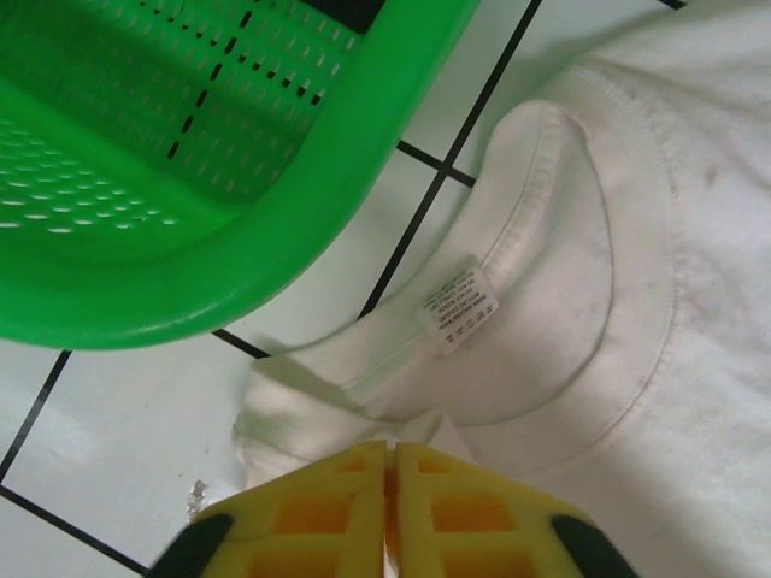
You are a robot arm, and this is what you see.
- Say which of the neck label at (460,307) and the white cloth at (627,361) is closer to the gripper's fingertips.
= neck label
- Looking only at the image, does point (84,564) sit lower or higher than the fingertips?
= lower
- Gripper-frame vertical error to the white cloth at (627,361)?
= down 34 mm
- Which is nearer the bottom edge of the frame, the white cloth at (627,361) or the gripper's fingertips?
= the gripper's fingertips
